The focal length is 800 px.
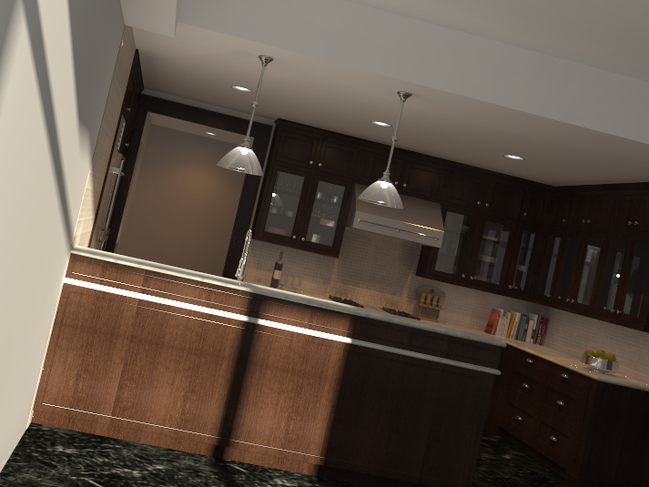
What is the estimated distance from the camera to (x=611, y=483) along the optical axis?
6754 mm

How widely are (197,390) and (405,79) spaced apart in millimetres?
2360

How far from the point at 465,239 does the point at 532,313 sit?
1.20 metres

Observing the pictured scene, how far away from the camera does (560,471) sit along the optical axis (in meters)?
7.07

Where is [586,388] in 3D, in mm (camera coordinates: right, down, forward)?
(2130, 1168, 6814)

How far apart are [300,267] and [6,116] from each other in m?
6.41

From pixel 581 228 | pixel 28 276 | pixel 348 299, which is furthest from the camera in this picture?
pixel 348 299

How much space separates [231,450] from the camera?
204 inches

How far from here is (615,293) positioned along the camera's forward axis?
7.24m

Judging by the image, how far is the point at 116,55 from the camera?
4.71 metres

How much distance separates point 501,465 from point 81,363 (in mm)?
3717

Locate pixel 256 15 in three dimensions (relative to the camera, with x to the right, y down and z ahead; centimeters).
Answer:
(-42, -142, 491)

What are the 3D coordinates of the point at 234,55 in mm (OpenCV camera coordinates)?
(-622, -1302, 5453)

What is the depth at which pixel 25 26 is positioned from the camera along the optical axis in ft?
6.86

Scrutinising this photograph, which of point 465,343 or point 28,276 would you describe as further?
point 465,343

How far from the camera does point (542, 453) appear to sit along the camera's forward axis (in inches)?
287

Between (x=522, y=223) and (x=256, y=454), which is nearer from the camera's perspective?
(x=256, y=454)

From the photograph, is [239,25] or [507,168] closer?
[239,25]

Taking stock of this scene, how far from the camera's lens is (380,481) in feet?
17.6

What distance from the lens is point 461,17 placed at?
4.89 meters

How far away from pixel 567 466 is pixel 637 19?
3966 millimetres

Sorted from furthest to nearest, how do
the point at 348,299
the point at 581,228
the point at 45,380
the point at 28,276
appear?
the point at 348,299
the point at 581,228
the point at 45,380
the point at 28,276

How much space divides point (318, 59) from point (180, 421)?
242 centimetres
